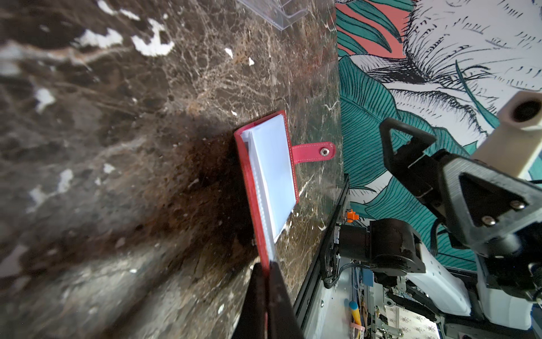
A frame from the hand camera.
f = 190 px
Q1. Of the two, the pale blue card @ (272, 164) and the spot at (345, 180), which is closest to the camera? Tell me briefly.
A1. The pale blue card @ (272, 164) is the nearer one.

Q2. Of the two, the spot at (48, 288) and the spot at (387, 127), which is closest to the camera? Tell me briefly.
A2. The spot at (48, 288) is the nearer one.

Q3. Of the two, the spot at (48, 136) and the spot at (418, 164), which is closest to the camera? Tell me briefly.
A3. The spot at (48, 136) is the nearer one.

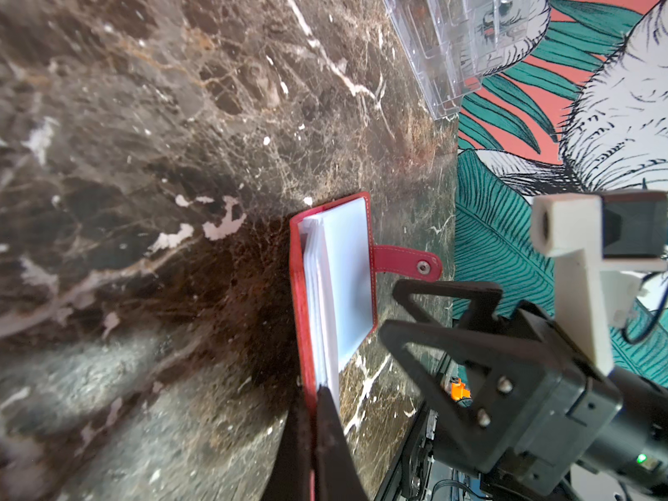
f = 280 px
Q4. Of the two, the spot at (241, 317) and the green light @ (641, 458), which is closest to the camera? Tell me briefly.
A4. The spot at (241, 317) is the nearer one.

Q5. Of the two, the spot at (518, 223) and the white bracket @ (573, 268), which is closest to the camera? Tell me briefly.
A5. The white bracket @ (573, 268) is the nearer one.

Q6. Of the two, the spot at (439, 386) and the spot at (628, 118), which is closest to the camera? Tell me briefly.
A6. The spot at (439, 386) is the nearer one.

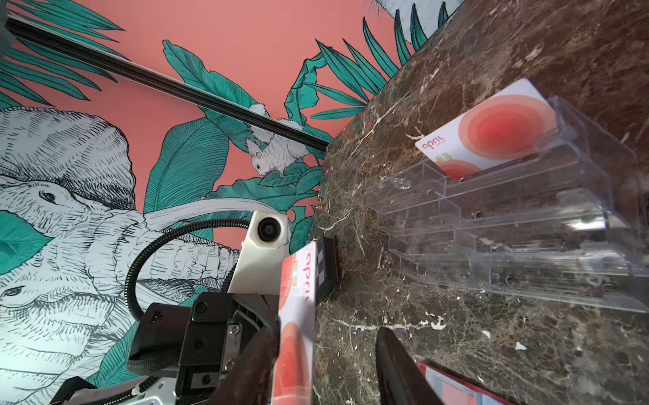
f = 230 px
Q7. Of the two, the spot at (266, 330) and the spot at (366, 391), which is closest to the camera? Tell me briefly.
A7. The spot at (266, 330) is the nearer one.

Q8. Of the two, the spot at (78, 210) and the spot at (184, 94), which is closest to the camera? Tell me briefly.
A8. The spot at (78, 210) is the nearer one.

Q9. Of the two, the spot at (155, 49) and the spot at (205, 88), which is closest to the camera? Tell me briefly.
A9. The spot at (155, 49) is the nearer one.

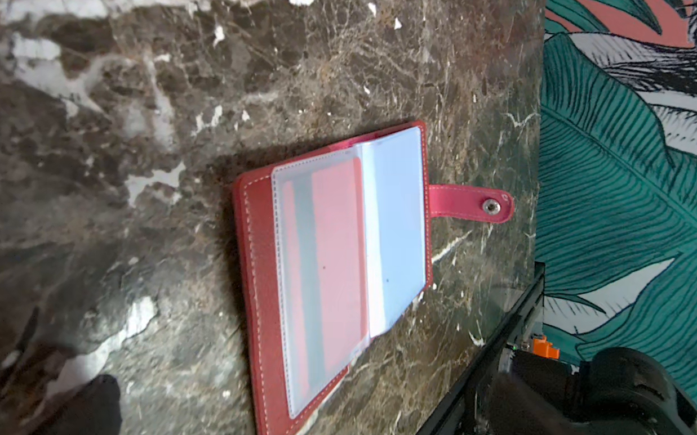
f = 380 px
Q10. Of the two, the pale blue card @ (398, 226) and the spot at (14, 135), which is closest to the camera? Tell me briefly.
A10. The spot at (14, 135) is the nearer one.

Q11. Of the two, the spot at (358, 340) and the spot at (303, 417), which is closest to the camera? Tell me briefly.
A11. The spot at (303, 417) is the nearer one.

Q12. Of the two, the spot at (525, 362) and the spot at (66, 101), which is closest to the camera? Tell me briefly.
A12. The spot at (66, 101) is the nearer one.

